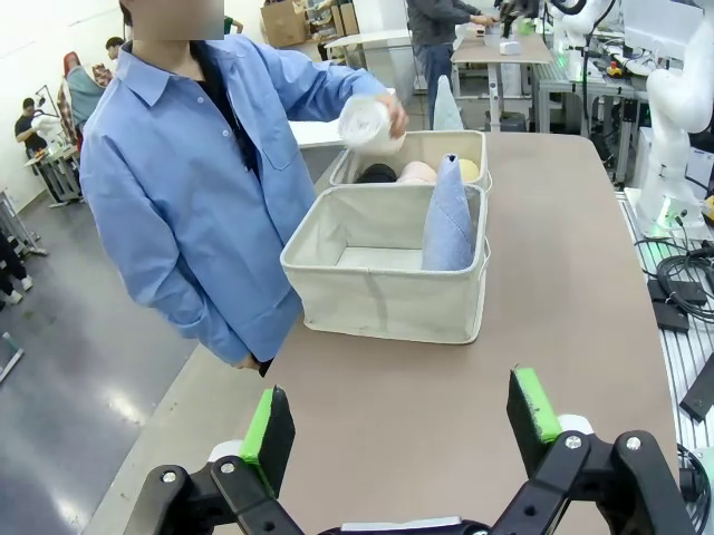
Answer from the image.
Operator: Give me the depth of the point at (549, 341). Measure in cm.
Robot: About 53.9 cm.
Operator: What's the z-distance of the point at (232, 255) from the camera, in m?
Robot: The point at (232, 255) sits about 0.599 m away.
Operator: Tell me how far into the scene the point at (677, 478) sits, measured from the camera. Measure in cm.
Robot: 33.3 cm or so.
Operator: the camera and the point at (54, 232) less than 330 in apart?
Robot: yep
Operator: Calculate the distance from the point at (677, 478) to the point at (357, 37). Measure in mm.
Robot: The distance is about 4014 mm.
